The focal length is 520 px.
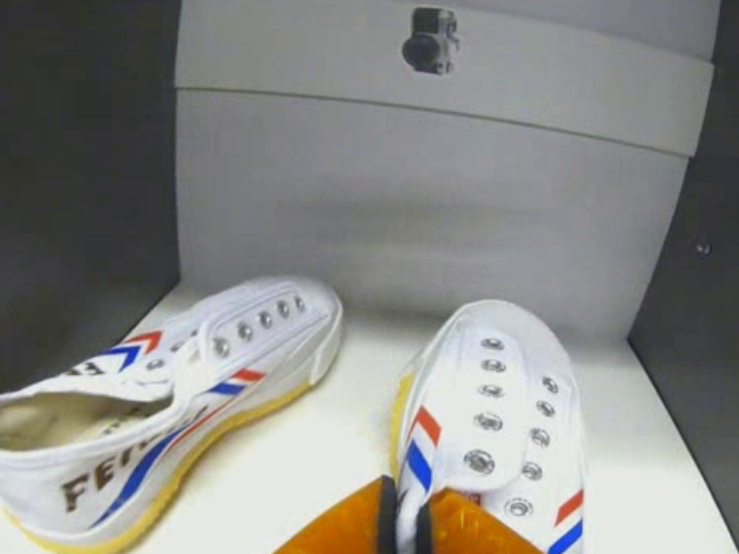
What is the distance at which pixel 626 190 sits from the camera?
29.9 cm

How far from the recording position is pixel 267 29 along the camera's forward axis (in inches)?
11.24

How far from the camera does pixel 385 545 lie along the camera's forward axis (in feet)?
0.352

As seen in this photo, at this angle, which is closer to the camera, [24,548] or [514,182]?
[24,548]

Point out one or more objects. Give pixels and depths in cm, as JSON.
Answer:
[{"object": "pale cabinet shelf", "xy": [297, 470], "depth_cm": 22.2}]

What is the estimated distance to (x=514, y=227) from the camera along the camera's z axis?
32.5 cm

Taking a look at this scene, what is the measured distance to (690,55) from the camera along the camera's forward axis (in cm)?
25.3

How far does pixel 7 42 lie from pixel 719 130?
1.199 feet

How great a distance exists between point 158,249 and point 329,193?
0.127 metres

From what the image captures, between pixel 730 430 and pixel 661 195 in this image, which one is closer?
pixel 730 430

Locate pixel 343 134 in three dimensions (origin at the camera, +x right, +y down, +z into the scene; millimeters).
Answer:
(-17, -101, 313)

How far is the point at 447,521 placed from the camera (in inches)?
4.56

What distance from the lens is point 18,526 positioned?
0.488 ft

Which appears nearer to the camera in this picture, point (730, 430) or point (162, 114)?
point (730, 430)

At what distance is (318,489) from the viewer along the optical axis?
0.693 feet

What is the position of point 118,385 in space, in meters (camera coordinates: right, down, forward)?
(-0.102, 0.050, 0.190)

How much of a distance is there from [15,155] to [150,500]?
0.172m

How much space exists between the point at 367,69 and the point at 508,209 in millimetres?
133
